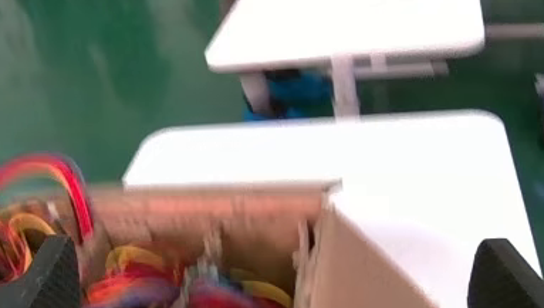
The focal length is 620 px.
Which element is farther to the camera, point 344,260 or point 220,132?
point 220,132

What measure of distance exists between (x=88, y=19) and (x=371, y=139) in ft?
10.413

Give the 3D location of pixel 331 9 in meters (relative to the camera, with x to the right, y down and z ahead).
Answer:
(0.134, -0.329, 1.479)

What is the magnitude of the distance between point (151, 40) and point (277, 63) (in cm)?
226.2

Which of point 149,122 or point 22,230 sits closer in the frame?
point 22,230

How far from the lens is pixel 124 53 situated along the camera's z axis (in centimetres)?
332.9

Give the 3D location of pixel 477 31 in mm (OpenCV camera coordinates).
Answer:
(409, -240, 1289)

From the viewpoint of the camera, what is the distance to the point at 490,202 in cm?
82.5

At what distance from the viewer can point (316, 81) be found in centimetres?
225.9

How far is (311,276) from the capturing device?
35.9cm

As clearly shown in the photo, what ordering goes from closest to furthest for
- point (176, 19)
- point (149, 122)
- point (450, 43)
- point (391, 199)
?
point (391, 199)
point (450, 43)
point (149, 122)
point (176, 19)

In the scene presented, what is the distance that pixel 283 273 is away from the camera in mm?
450

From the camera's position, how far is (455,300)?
0.701 meters

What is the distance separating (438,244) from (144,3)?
11.135ft

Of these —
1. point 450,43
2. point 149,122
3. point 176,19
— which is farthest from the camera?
point 176,19

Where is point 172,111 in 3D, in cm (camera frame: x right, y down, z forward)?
(-44.6, -18.5, 277.8)

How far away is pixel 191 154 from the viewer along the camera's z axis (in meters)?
1.007

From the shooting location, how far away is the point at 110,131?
2716 mm

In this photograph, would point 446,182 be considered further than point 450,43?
No

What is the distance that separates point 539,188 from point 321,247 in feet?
5.572

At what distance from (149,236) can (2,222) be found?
106 millimetres

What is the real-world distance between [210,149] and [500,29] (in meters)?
2.005

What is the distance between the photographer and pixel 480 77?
2.442m
